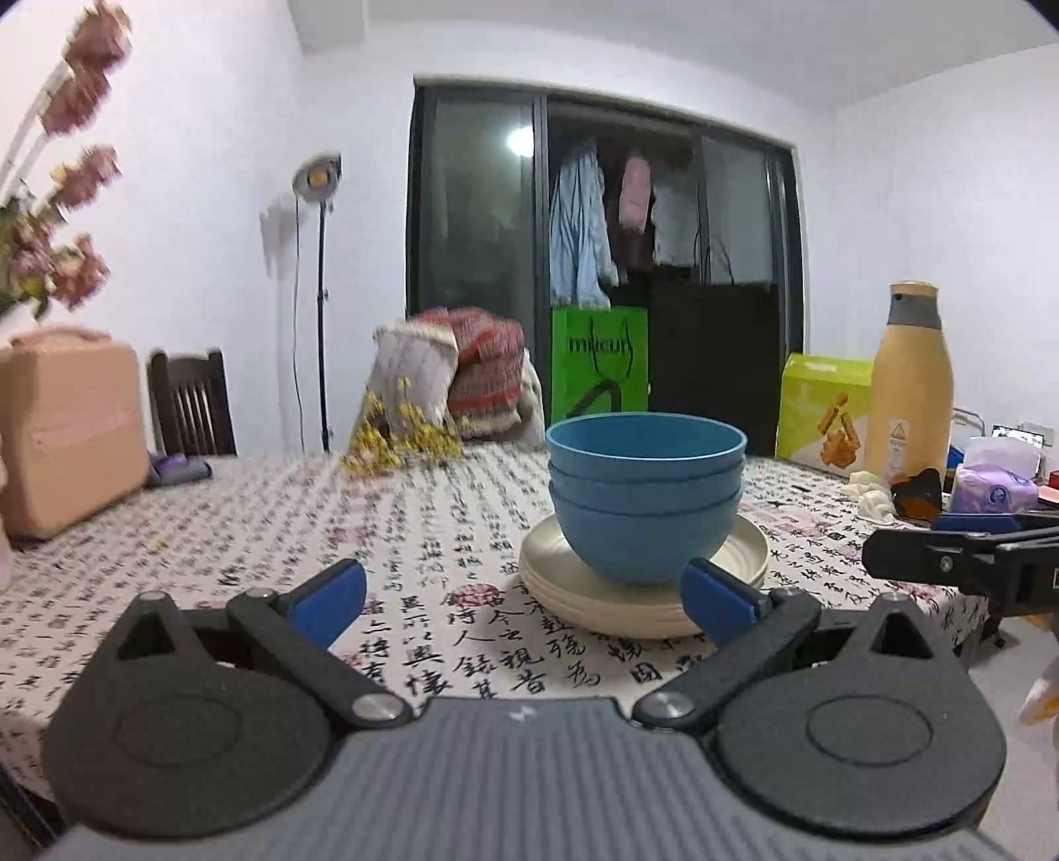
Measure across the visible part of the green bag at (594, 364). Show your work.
True span ≈ 19.2 cm
Edge pixels: (552, 364), (647, 364)
Apparent span = 647 - 552 = 95 px
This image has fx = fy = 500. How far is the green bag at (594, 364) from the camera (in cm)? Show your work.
Distance from the camera = focal length × true span / apparent span = 500 × 19.2 / 95 = 101.1 cm
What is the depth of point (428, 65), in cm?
202.1
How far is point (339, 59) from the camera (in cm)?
190.0
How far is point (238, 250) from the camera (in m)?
1.50
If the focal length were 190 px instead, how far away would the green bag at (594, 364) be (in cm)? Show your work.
Distance from the camera = focal length × true span / apparent span = 190 × 19.2 / 95 = 38.4 cm
